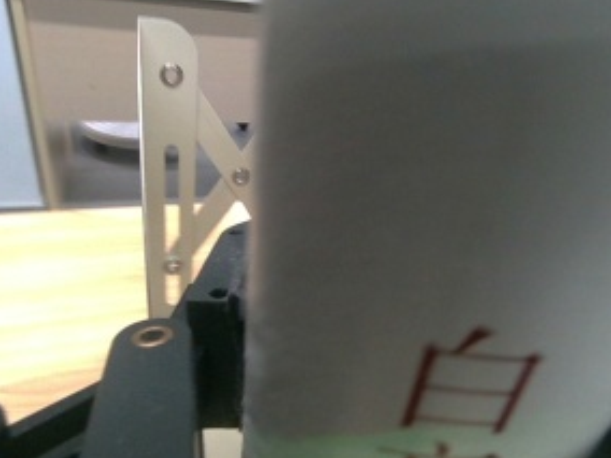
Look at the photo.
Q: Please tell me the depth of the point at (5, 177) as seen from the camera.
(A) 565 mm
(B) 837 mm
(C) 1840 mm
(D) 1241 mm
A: D
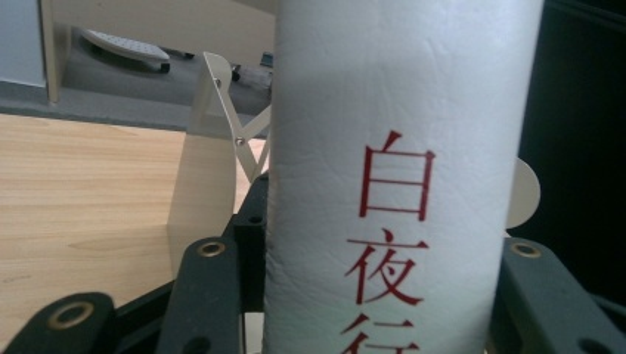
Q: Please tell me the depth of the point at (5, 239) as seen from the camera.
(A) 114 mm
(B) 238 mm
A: B
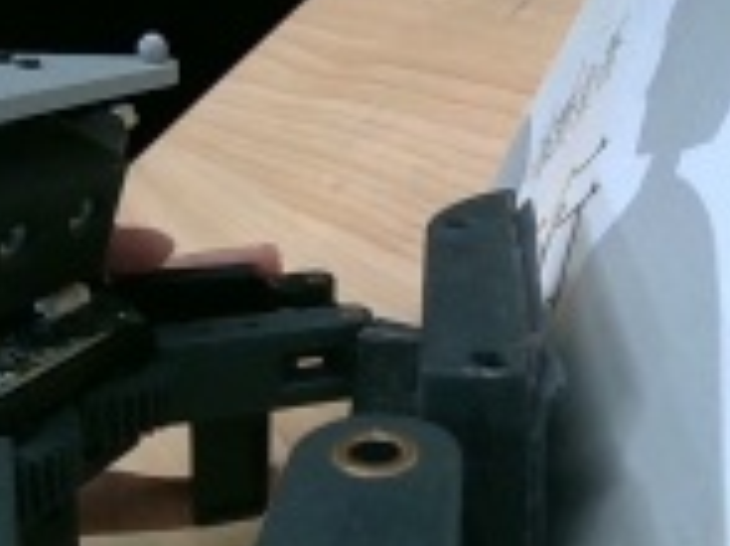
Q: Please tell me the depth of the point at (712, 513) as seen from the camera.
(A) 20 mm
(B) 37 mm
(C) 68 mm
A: C
